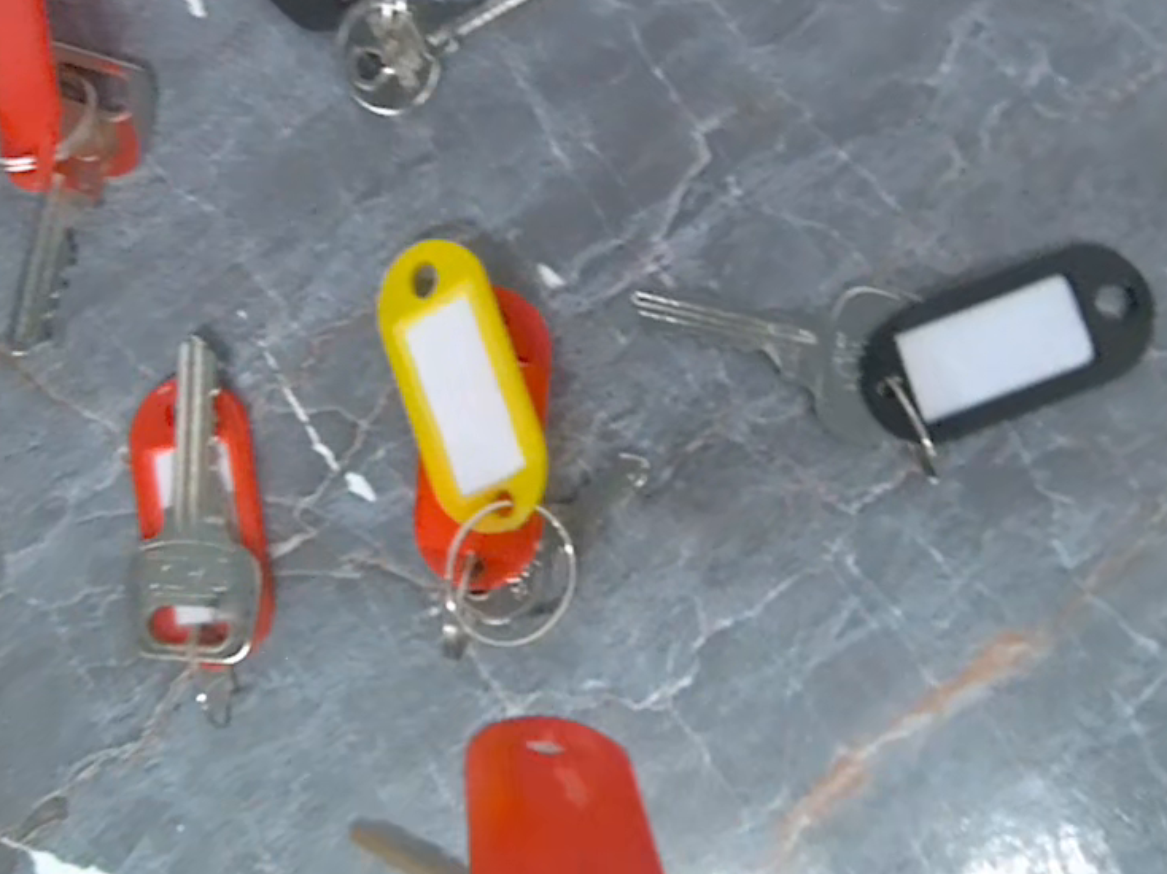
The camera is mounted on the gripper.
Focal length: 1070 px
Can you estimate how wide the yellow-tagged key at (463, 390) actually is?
2.1 cm
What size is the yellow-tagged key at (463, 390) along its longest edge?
4.9 cm
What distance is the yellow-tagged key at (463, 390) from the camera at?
18.1 cm
